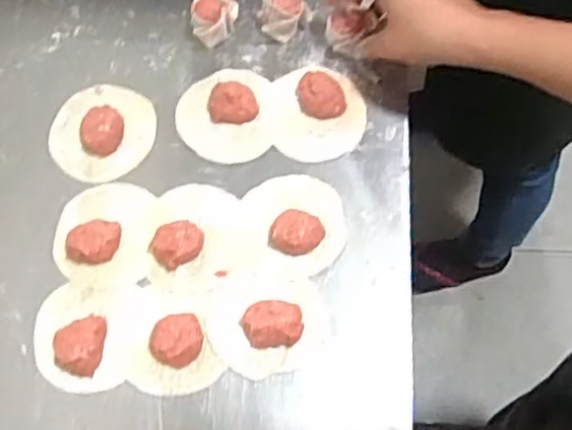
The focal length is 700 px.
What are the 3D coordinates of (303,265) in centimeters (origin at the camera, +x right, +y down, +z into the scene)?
(1.3, 3.7, 51.2)

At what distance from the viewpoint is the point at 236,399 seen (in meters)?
0.484

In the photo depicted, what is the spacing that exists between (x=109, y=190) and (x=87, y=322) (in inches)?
4.12

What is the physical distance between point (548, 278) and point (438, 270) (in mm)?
206

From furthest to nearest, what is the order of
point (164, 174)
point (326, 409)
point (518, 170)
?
1. point (518, 170)
2. point (164, 174)
3. point (326, 409)

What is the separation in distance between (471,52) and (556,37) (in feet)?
0.184

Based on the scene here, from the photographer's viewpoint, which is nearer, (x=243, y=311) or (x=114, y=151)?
(x=243, y=311)

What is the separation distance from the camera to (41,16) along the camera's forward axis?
613 mm

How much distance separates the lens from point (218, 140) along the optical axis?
0.557 meters

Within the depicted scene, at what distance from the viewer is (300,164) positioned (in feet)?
1.791

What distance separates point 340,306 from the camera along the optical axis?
0.502 m

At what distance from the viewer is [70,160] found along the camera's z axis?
556mm

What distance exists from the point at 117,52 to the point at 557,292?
0.971 meters

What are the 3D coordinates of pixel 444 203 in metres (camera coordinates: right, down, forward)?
(0.299, -0.021, 1.306)

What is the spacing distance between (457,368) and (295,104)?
0.801 meters

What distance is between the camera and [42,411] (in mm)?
492

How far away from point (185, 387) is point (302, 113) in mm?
229

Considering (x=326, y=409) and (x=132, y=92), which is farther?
(x=132, y=92)

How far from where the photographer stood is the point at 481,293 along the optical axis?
1.278 metres

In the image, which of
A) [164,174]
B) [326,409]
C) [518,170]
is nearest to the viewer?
[326,409]

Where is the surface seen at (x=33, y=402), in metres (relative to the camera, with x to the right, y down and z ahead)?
(-0.174, 0.130, 0.494)

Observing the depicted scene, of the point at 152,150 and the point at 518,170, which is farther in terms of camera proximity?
the point at 518,170

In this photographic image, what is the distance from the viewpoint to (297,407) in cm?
47.8
